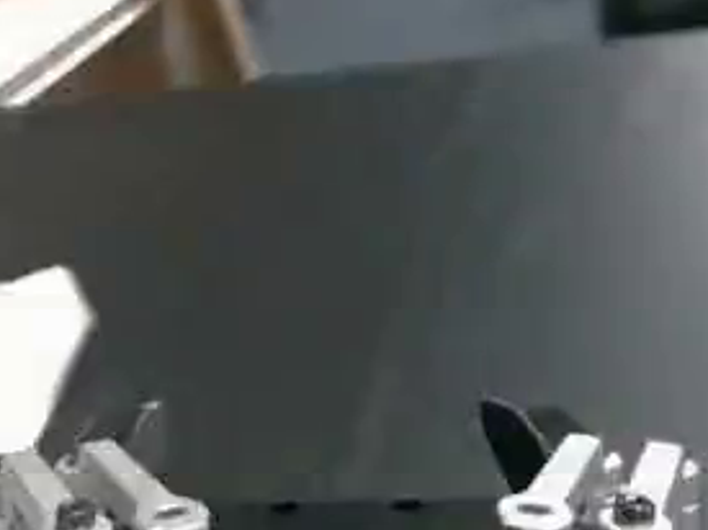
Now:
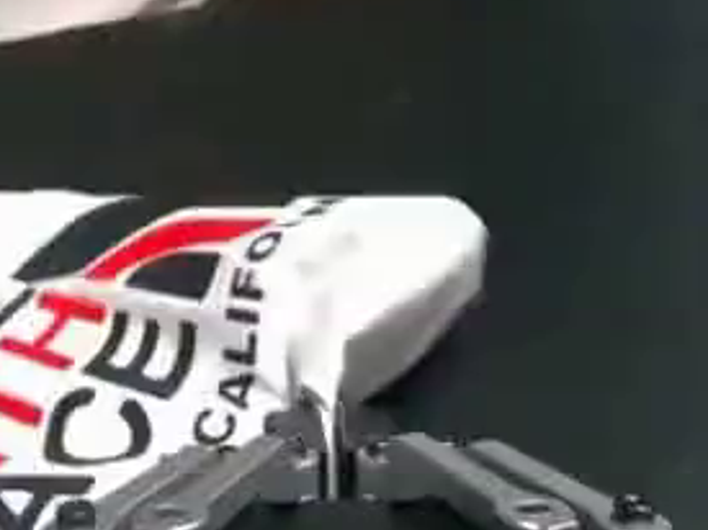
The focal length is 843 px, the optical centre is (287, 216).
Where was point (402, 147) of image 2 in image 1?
[153, 231]
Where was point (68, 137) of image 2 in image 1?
out of view
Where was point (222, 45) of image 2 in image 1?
[38, 139]
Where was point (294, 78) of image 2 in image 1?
[89, 172]
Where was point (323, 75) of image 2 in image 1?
[110, 171]
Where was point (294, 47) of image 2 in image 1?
[94, 146]
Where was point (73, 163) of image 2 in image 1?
out of view
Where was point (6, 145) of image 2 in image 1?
out of view
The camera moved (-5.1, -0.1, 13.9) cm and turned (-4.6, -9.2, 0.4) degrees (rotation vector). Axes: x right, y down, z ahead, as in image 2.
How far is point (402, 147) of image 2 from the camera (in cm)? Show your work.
Match in image 1: (153, 231)
Lens distortion: small
Corrected for the turn = (153, 231) rotated by (4.6, 9.2, -0.4) degrees = (289, 164)
Parallax in x = 289 − 402 = -113 px
Pixels from centre = 289 − 287 = 2 px
Depth = (focal length × move right − pixels from centre × move ahead) ÷ parallax = (843 × (-5.1) − 2 × 13.9) ÷ (-113) = (-4299.3 − 27.8) ÷ (-113) = -4327.1 ÷ (-113) = 38.3 cm
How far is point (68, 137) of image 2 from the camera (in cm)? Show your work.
Match in image 1: out of view, so can't triangulate
Depth ≈ 54.7 cm
